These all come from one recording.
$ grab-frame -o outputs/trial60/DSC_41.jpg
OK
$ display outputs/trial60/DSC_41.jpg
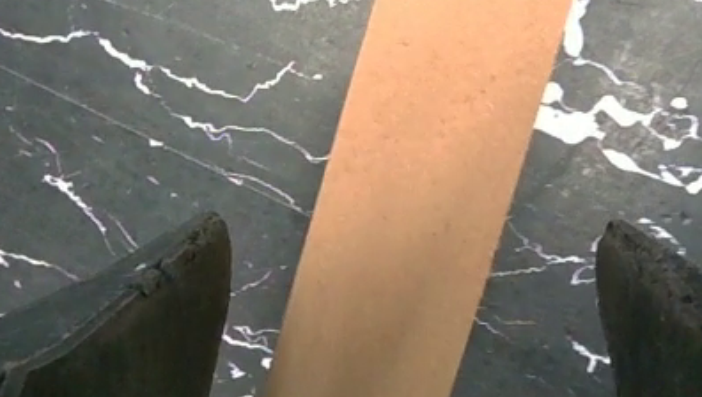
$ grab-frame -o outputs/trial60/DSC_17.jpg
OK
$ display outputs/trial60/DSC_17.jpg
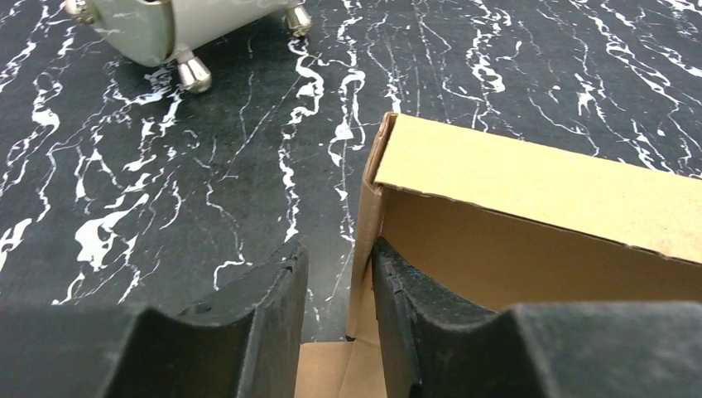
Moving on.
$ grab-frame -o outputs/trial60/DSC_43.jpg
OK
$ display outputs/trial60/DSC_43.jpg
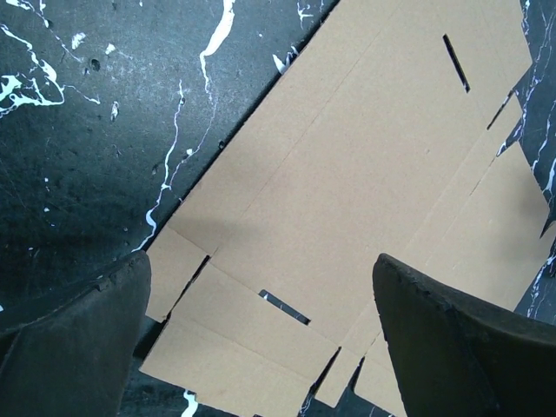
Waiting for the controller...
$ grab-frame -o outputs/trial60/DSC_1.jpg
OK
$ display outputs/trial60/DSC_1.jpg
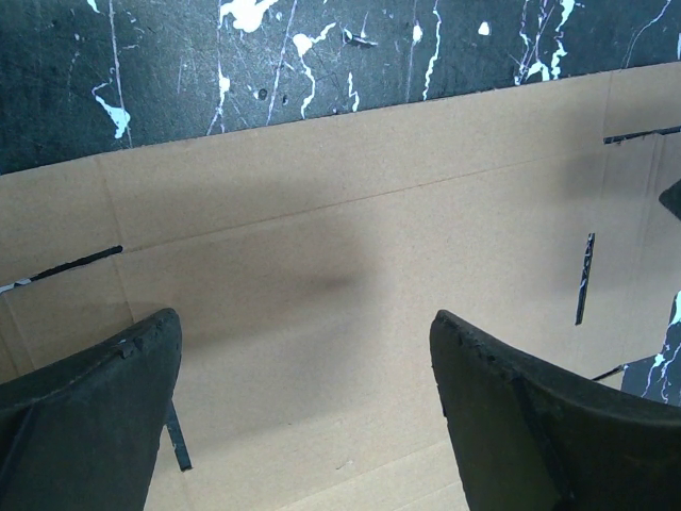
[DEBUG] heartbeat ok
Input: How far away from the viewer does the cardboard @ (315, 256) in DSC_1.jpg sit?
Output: 6.4 inches
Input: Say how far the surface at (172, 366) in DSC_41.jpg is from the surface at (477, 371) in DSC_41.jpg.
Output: 6.6 inches
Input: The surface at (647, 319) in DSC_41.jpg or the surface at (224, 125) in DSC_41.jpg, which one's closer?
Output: The surface at (647, 319) in DSC_41.jpg
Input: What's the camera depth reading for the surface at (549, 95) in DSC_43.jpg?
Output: 12.9 inches
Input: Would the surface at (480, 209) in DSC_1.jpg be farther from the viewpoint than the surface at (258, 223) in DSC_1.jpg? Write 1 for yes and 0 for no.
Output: 1
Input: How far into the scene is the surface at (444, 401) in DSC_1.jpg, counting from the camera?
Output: 5.2 inches
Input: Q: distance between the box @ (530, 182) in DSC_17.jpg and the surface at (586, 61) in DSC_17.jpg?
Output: 13.8 inches
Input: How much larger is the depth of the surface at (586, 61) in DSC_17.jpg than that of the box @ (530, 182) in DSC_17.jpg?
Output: 10.2 inches
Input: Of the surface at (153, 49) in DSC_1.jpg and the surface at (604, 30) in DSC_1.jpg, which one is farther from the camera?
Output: The surface at (604, 30) in DSC_1.jpg
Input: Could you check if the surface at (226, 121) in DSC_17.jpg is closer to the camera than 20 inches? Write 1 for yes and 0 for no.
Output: 1
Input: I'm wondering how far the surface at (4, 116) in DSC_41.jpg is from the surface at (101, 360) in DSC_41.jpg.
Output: 7.8 inches
